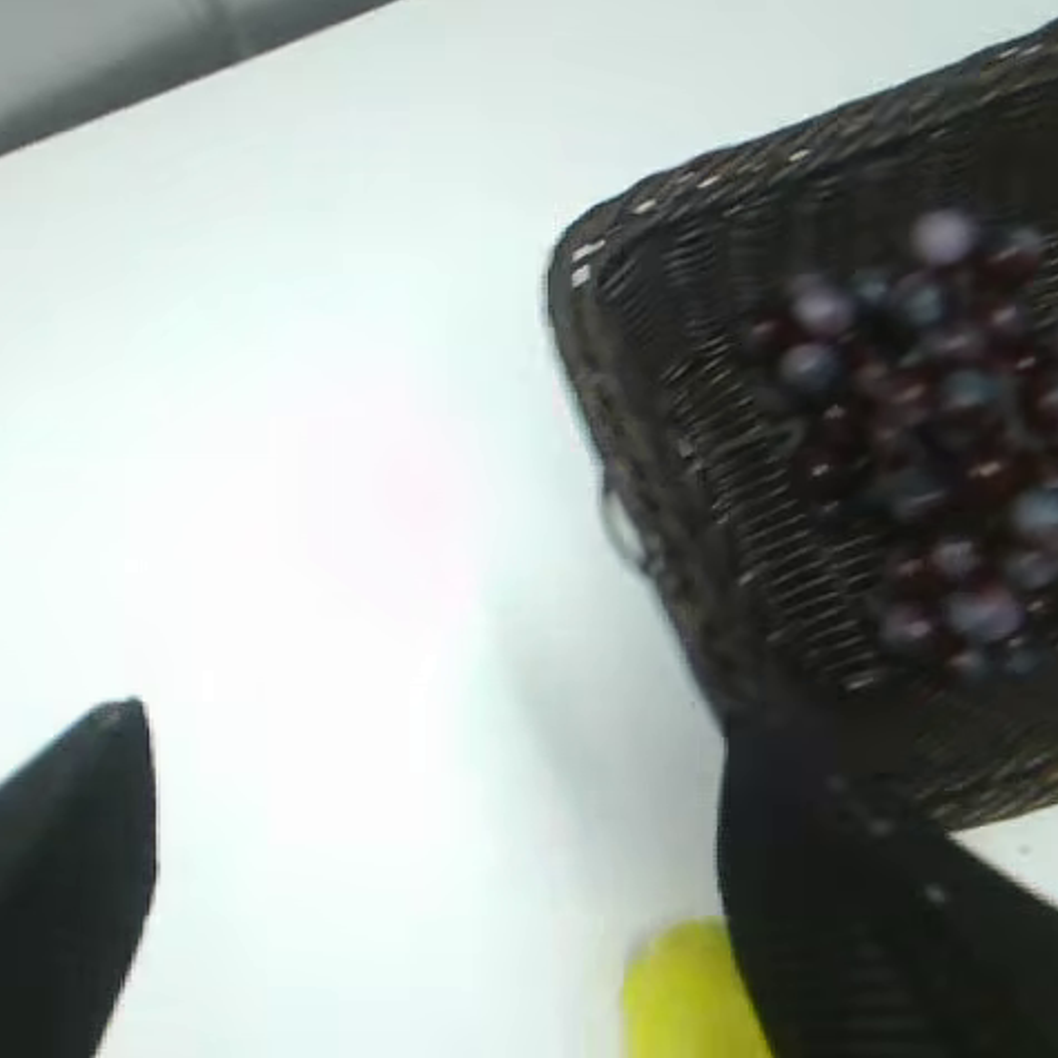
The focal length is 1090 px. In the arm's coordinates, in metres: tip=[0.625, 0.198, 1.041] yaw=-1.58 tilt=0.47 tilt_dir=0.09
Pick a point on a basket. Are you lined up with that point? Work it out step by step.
Basket: pixel (1005, 134)
Where the gripper would land: (461, 670)
Error right in the picture ≈ 0.182 m
Error up in the picture ≈ 0.184 m
Picture right, in the arm's axes = (cos(yaw), sin(yaw)) = (cos(-1.58), sin(-1.58)) = (-0.009, -1.000)
Picture up, in the arm's axes = (-sin(yaw), cos(yaw)) = (1.000, -0.009)
Move = error right * picture right + error up * picture up = 0.182 * (-0.009, -1.000) + 0.184 * (1.000, -0.009) = (0.182, -0.184) m
New position = tip + move = (0.625, 0.198) + (0.182, -0.184) = (0.807, 0.014) m
Length of the move = sqrt(0.182^2 + (-0.184)^2) = 0.259 m
Lined up (within 0.02 m)? 0.259 >= 0.02, so no
